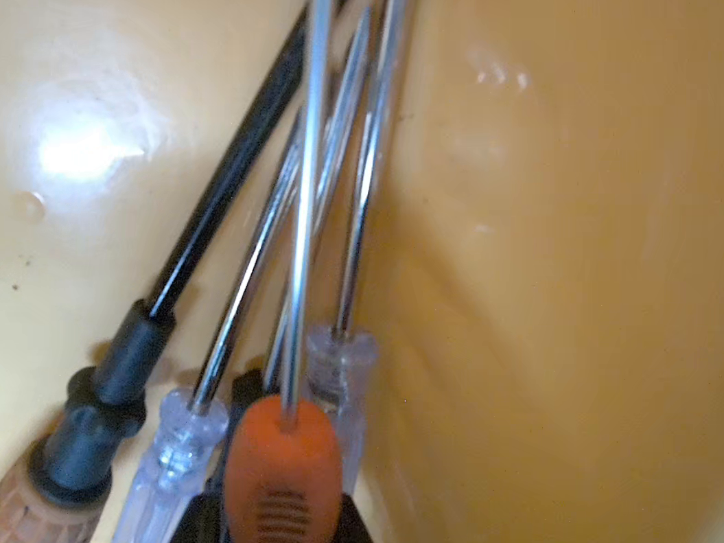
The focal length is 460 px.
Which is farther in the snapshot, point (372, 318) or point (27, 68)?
point (372, 318)

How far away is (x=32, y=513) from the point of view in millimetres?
90

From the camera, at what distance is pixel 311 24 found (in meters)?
0.078

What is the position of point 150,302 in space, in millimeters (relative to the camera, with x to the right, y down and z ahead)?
(-45, 6, 91)

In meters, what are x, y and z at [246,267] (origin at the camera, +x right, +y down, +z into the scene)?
(-0.024, -0.001, 0.092)

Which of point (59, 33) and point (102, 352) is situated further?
point (102, 352)

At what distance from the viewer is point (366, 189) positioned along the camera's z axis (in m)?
0.092

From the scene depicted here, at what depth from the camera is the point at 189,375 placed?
0.101 metres

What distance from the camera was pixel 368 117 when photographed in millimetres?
87

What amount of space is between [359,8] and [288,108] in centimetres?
2.0

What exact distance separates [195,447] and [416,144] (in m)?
0.075

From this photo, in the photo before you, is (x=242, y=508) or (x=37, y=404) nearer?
(x=242, y=508)

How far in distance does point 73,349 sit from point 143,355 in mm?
21

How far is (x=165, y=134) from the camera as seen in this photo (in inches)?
3.27

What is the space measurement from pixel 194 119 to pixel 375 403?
0.068 metres

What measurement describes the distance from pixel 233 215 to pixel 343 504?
2.04 inches

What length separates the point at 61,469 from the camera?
0.296 ft

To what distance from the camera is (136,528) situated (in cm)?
9.8

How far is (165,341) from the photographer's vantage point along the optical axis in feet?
0.305

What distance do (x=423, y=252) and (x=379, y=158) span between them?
1.9cm

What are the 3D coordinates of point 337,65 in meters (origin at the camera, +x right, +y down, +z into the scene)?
(-0.005, -0.035, 0.083)
